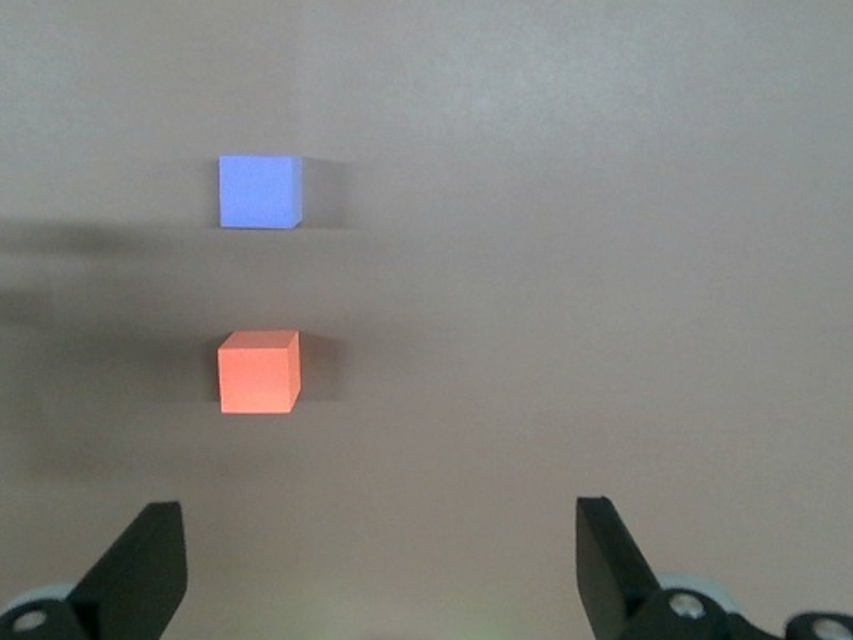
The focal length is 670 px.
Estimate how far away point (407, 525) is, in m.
0.688
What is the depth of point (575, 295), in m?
0.643
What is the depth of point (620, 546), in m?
0.124
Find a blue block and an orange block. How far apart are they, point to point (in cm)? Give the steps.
Blue block: pixel (258, 187), depth ≈ 55.2 cm
Orange block: pixel (258, 361), depth ≈ 58.7 cm
Gap in the image plane ≈ 14.9 cm
Depth gap = 58.7 - 55.2 = 3.5 cm
Straight-line distance = √(gap in the image plane² + depth gap²) = √(14.9² + 3.5²) = 15.3 cm
